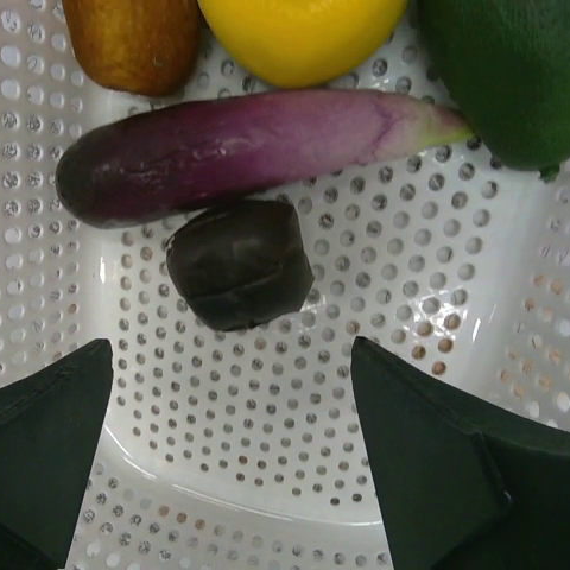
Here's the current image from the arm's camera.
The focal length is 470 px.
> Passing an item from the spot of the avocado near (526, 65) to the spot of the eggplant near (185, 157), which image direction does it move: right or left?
Left
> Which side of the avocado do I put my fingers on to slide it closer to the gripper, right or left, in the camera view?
Right
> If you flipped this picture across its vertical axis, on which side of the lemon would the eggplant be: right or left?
Right
